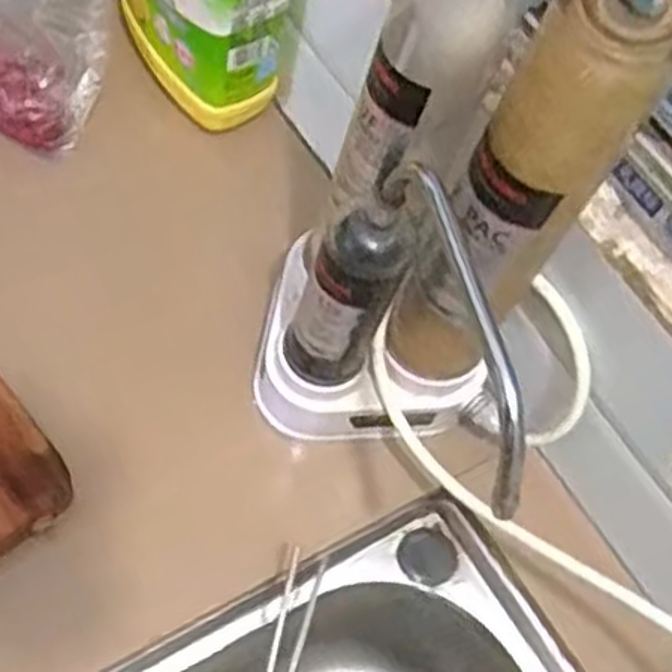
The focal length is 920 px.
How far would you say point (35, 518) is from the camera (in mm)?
535

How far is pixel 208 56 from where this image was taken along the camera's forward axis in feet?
2.176

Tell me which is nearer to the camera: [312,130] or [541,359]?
[541,359]

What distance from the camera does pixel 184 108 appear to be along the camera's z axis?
713mm

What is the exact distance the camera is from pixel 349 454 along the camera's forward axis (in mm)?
704

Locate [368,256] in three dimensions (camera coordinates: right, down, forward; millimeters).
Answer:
(14, -38, 479)

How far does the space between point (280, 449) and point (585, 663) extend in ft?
0.804

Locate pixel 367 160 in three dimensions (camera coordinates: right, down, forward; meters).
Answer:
(0.013, -0.091, 0.512)

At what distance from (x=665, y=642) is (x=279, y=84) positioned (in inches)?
18.50

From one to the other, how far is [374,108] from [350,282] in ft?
0.282

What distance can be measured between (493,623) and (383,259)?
278 mm

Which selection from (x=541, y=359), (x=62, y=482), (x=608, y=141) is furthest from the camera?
(x=541, y=359)

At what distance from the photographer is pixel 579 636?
60.4cm

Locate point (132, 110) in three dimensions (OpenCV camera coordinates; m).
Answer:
(-0.158, -0.172, 0.711)

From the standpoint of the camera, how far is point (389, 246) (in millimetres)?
477

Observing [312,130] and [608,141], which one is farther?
[312,130]

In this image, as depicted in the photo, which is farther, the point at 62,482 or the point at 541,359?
the point at 541,359

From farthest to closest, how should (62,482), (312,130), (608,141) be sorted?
1. (312,130)
2. (62,482)
3. (608,141)

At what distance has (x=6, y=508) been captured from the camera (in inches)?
21.08

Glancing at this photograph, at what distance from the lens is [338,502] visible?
27.93 inches

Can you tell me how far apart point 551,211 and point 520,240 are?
0.83 inches

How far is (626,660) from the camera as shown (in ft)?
1.967
